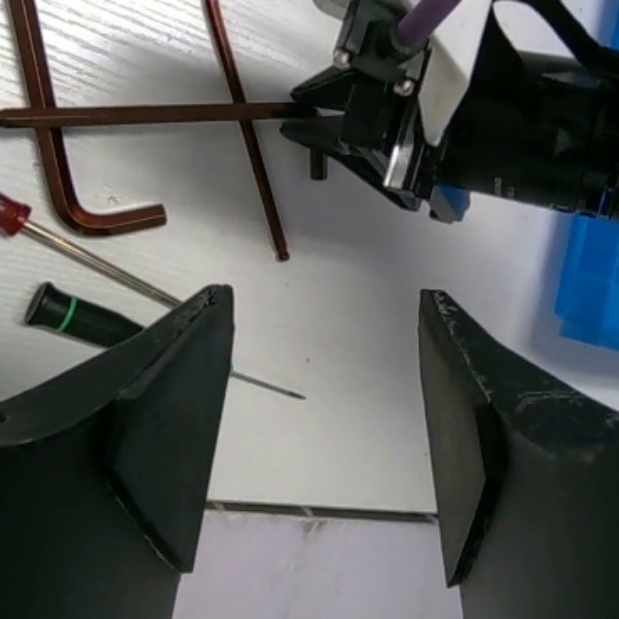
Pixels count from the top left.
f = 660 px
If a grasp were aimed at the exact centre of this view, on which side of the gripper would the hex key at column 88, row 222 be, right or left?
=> left
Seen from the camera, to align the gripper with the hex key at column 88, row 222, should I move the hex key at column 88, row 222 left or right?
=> right
